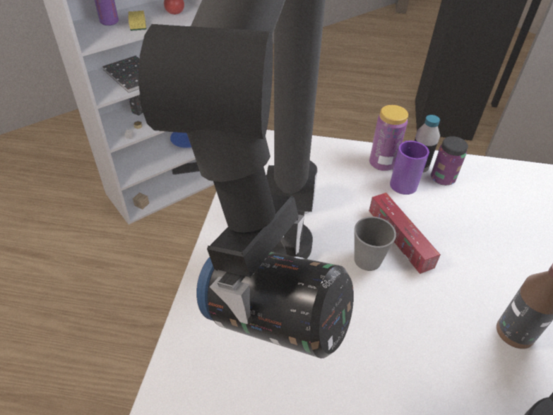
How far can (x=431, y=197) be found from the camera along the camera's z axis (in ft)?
3.575

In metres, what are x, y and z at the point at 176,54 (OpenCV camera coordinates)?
(-0.068, -0.104, 0.320)

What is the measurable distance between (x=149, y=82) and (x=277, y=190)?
50.7 centimetres

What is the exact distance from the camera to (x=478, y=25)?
2271 mm

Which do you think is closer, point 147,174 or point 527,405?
point 527,405

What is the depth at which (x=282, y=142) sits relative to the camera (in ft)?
2.360

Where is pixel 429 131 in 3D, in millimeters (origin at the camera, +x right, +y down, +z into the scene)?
(349, -173, 1075)

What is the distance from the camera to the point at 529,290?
74.9cm

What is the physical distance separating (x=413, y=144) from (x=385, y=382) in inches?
21.07

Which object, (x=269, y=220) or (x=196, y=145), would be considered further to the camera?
(x=269, y=220)

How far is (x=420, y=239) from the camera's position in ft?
3.073

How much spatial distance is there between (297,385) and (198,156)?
526 millimetres

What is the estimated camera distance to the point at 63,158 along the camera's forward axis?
253.4 cm

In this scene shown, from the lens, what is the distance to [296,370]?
786mm

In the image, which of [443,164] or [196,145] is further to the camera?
[443,164]

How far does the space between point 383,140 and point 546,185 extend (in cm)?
41.3

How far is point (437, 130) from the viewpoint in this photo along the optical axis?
1.080 m
